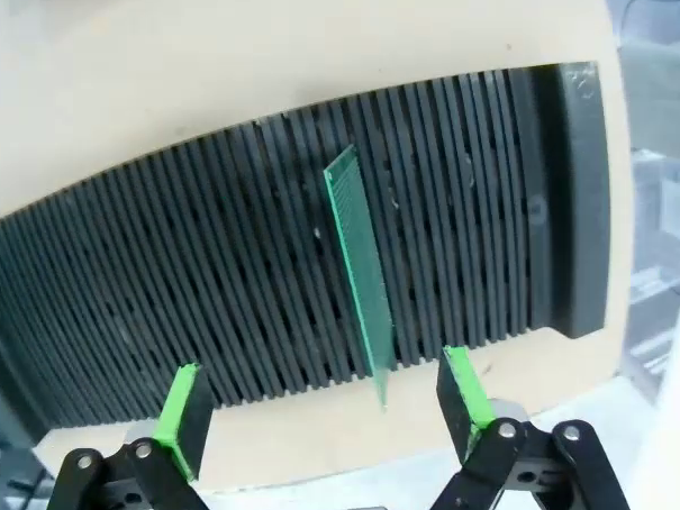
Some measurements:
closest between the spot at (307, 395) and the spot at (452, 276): the spot at (452, 276)
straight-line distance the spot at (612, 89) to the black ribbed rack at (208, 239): 290mm
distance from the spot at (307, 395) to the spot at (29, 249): 224mm
